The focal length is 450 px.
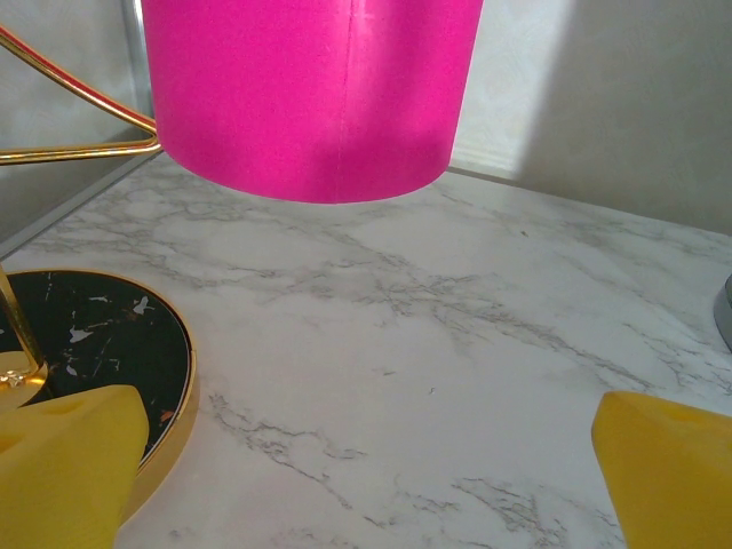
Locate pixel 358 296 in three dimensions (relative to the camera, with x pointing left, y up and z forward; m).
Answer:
(0.004, -0.016, 0.290)

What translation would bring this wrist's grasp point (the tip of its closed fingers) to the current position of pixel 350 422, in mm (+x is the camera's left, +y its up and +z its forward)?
(8, -43, 122)

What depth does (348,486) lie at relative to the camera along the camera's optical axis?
0.193m

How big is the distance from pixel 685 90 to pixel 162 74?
461 mm

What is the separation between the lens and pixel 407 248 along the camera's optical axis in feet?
1.119

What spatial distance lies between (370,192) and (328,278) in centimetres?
19.8

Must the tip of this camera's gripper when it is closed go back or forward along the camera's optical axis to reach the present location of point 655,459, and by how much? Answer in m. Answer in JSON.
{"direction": "back", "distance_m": 0.019}

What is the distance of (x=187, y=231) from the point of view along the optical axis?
12.54 inches

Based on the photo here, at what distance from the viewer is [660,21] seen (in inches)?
14.55

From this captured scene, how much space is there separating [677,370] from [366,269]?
0.684ft

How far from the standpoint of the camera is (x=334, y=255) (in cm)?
32.1

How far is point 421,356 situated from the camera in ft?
0.845

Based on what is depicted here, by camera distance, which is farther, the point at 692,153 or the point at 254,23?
the point at 692,153

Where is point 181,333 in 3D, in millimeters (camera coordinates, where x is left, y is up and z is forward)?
(90, -30, 218)

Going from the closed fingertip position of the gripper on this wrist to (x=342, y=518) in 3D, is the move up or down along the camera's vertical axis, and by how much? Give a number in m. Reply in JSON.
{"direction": "down", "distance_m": 0.071}

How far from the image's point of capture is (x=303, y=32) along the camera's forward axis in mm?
82

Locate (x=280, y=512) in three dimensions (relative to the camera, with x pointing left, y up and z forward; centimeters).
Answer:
(3.4, -9.8, 18.0)

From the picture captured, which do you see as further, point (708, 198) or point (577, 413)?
point (708, 198)

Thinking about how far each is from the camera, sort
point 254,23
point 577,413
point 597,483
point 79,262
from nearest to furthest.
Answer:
1. point 254,23
2. point 597,483
3. point 577,413
4. point 79,262

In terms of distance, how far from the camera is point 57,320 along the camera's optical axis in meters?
0.214

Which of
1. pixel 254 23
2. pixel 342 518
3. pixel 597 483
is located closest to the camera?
pixel 254 23

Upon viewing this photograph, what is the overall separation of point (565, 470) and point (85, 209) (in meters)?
0.349

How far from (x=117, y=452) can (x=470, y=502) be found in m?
0.158

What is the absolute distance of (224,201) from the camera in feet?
1.171

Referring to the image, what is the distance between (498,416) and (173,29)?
0.218 meters

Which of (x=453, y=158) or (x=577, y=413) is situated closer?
(x=577, y=413)

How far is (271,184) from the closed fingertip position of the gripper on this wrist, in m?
0.054
